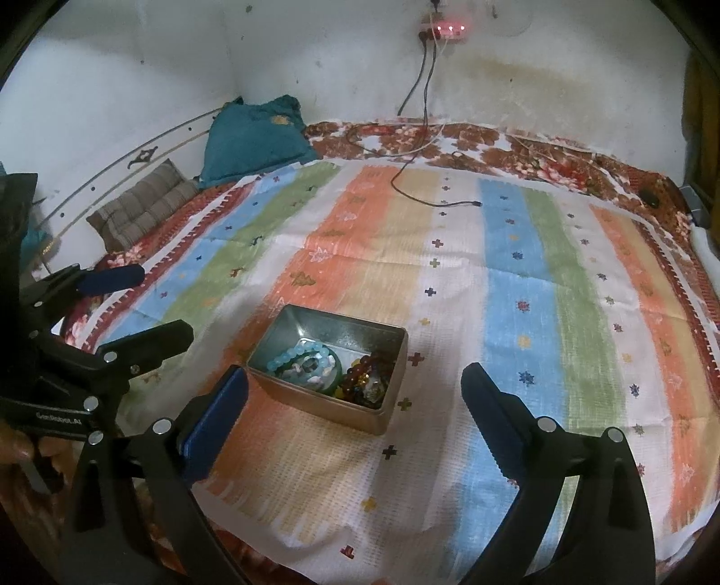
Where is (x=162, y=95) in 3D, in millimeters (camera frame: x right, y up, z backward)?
(-781, 791, -668)

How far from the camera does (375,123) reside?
0.947 meters

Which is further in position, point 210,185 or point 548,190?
point 210,185

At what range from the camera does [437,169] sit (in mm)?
685

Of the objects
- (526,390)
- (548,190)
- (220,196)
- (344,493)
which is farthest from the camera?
(220,196)

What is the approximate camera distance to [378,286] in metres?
0.403

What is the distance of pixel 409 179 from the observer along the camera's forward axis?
0.642 meters

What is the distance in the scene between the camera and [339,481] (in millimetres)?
214

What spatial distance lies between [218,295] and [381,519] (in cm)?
39.2

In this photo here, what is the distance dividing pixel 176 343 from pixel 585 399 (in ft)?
1.292

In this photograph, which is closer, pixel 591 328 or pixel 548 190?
pixel 591 328

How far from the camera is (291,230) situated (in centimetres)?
52.1

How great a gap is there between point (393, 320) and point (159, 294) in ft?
1.438

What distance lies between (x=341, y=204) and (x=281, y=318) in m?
0.364

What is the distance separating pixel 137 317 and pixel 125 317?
0.034 meters

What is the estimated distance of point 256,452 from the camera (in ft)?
0.778

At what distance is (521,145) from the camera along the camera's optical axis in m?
0.722

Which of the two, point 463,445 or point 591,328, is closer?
point 463,445

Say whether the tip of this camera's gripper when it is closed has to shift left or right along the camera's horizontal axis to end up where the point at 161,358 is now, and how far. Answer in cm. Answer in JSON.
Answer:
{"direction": "left", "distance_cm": 9.3}

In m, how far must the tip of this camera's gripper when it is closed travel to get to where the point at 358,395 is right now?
0.170

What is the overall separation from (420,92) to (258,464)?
3.771 feet

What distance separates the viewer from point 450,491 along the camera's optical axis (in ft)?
0.642

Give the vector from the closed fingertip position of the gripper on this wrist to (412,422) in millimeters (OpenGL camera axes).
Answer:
(53, -93, -126)

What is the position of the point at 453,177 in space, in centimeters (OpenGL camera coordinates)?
(24.6, 30.6, -64.8)

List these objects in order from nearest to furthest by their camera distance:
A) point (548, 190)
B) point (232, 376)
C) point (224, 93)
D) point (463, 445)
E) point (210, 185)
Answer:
point (232, 376)
point (463, 445)
point (548, 190)
point (210, 185)
point (224, 93)

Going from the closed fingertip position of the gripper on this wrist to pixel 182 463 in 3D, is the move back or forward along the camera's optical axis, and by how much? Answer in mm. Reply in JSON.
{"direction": "back", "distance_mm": 72}

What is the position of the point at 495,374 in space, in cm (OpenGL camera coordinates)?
(15.5, -9.1, -27.9)
